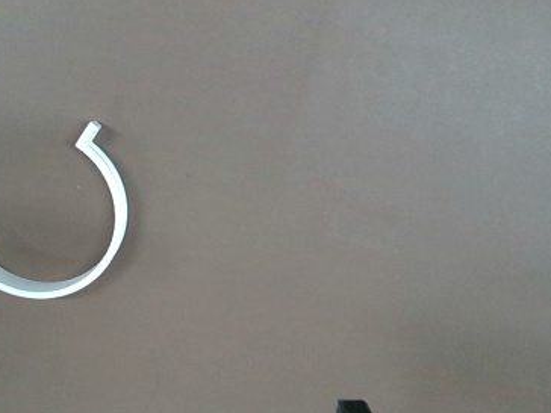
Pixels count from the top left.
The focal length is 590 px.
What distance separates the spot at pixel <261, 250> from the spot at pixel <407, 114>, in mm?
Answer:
180 millimeters
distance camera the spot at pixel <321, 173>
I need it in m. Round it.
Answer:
0.54 meters
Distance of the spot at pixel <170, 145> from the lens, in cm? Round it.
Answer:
52 centimeters
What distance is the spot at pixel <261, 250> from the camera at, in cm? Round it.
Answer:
55 centimeters
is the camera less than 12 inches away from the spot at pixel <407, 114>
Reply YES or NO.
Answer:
NO
